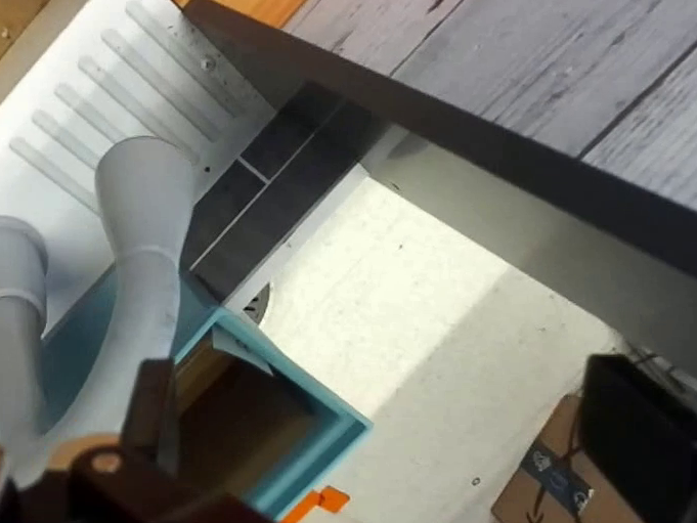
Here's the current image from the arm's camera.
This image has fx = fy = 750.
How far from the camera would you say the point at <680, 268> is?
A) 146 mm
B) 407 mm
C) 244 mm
A) 146 mm
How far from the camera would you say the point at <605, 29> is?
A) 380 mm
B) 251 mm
B) 251 mm
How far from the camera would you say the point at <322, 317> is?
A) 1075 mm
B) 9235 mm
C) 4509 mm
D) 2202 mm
A) 1075 mm
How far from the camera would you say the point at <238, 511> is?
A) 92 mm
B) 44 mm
A) 92 mm
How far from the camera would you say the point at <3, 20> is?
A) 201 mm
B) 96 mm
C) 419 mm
C) 419 mm
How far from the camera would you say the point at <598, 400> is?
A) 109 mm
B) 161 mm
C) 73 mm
B) 161 mm
